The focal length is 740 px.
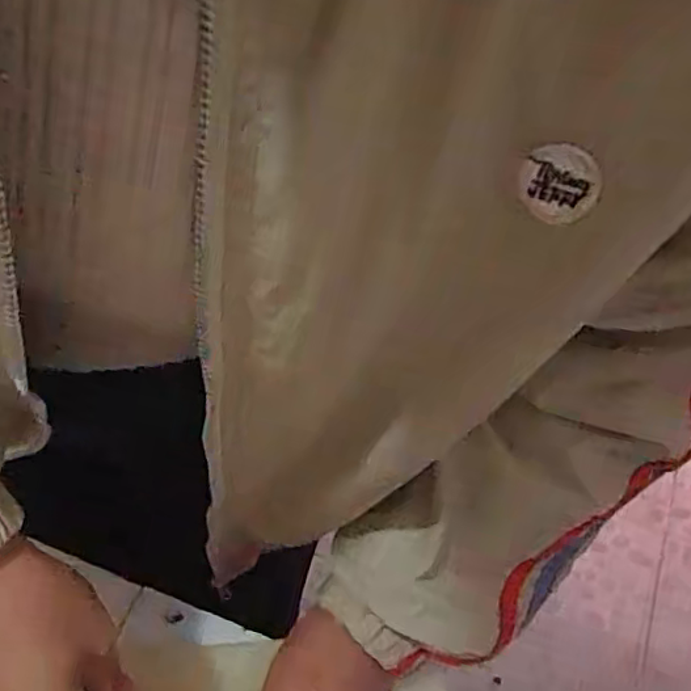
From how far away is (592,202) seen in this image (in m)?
0.22

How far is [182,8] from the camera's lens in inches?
7.32

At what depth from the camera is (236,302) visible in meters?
0.23

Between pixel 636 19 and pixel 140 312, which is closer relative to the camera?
pixel 636 19

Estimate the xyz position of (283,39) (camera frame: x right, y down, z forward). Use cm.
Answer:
(-1.6, -6.9, 18.7)

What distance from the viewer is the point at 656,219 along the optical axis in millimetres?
213

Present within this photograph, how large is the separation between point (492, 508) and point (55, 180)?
26.0 cm

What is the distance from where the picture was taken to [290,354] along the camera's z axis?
25.0cm

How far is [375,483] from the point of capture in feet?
1.09

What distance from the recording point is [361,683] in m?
0.37

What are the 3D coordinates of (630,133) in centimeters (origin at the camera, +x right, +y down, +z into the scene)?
(6.5, -4.8, 20.1)

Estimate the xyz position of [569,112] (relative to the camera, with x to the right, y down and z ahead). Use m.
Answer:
(0.051, -0.054, 0.202)

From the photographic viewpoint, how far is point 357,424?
0.29m

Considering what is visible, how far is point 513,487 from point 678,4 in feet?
0.76

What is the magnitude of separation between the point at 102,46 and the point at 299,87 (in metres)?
0.05

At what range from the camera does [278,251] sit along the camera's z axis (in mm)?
218

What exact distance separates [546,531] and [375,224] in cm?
22.6

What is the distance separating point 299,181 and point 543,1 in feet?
0.21

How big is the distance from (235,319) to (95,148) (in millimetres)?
65
